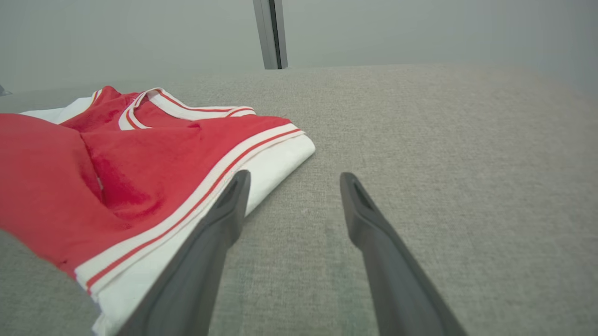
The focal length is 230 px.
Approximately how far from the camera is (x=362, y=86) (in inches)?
10.55

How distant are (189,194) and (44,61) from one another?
952 mm

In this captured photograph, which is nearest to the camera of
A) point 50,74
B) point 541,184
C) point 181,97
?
point 541,184

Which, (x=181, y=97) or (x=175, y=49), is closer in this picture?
(x=181, y=97)

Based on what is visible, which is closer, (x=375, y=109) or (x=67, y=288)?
(x=67, y=288)

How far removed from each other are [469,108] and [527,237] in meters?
0.14

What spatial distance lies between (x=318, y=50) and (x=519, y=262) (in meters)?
0.60

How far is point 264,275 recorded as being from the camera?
4.71 inches

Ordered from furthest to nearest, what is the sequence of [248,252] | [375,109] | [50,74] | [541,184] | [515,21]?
[50,74] > [515,21] > [375,109] > [541,184] > [248,252]

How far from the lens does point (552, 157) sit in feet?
0.55

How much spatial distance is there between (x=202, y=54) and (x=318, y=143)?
57.6 centimetres

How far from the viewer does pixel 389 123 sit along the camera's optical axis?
0.21m

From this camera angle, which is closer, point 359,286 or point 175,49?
point 359,286

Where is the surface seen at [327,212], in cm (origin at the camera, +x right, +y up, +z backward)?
(1.8, -2.9, -14.4)

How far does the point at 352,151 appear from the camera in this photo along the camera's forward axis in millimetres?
182

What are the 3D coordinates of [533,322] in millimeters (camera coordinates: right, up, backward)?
(108, -72, -98)

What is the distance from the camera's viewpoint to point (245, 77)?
1.057 feet

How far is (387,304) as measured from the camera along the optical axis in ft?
0.20

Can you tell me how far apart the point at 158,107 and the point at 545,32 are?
0.81m

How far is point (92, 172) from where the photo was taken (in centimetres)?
15.2

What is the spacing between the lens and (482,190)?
149mm

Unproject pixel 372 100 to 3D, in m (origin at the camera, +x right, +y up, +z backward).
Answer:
(0.077, 0.068, -0.238)

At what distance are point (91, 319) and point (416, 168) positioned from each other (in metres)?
0.21
